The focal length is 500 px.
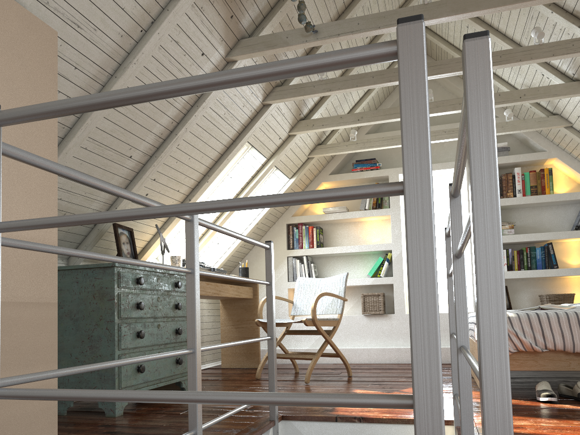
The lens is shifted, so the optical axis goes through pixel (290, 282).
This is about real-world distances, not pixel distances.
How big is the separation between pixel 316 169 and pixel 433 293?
4.40 m

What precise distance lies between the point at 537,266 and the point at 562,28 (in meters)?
2.03

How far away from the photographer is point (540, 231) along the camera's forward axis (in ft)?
14.9

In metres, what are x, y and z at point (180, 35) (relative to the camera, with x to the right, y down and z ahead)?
(-0.52, -1.17, 2.37)

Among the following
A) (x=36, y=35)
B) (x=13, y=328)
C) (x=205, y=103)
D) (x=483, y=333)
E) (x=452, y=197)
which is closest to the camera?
(x=483, y=333)

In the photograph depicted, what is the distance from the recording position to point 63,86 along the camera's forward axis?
6.89 ft

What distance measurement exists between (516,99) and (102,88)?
2.68m

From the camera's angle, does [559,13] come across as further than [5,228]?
Yes

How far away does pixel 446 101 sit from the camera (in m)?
3.53

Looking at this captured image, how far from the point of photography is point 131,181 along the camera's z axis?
9.47 feet

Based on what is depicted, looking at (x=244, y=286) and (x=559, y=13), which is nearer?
(x=559, y=13)

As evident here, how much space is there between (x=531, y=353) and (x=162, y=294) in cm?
208

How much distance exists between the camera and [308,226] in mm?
5031

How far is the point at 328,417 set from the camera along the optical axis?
232 centimetres

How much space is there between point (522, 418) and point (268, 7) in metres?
2.40

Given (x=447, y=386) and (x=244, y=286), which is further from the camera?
(x=244, y=286)

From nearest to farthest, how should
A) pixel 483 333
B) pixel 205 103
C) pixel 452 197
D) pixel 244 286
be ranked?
pixel 483 333, pixel 452 197, pixel 205 103, pixel 244 286

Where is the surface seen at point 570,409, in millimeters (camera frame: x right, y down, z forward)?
(1309, 592, 2324)

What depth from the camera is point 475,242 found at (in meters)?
0.61

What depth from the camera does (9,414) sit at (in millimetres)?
1554

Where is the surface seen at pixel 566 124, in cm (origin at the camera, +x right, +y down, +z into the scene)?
(213, -122, 385)

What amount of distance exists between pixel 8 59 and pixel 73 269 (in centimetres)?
118

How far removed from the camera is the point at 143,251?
3527 mm
